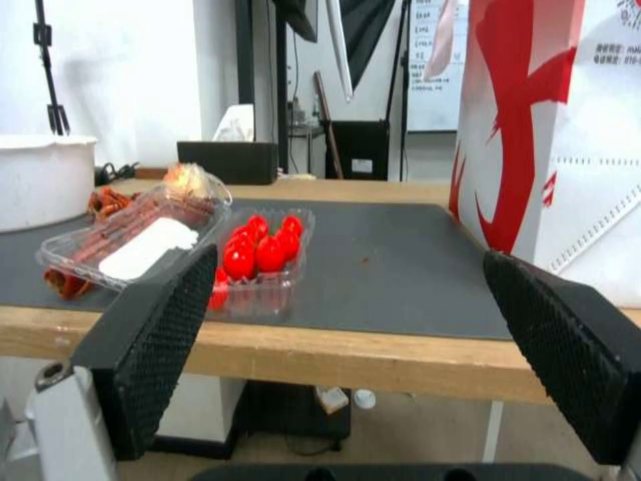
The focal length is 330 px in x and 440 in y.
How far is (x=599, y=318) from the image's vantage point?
7.9 centimetres

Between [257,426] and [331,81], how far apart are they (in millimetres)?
2109

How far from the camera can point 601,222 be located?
10.47 inches

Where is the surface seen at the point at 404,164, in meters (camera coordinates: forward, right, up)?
(2.773, 0.703, 0.492)

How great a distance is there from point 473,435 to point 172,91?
1.350 metres

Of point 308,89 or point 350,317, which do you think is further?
point 308,89

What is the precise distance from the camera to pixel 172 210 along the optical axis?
40.7cm

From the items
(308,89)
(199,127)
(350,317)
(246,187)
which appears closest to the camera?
(350,317)

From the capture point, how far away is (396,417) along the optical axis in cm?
130.6

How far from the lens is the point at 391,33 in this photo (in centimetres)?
251.0

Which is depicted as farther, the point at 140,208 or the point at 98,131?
the point at 98,131

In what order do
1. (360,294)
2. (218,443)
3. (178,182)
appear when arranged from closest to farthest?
(360,294) < (178,182) < (218,443)

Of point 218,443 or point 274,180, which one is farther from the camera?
point 218,443

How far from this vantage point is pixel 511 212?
1.046 ft

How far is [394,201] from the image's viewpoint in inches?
25.05

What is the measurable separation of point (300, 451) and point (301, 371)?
1.059m

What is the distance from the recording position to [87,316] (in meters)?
0.268

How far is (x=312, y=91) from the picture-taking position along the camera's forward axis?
267.1 cm

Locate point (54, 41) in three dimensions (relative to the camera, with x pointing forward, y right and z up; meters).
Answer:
(0.869, -0.725, 0.406)

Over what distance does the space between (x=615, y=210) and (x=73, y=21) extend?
3.795 feet

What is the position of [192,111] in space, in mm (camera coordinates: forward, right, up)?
(862, -348, 261)

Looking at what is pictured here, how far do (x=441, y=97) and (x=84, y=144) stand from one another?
7.889ft

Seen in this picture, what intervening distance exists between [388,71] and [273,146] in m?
2.075
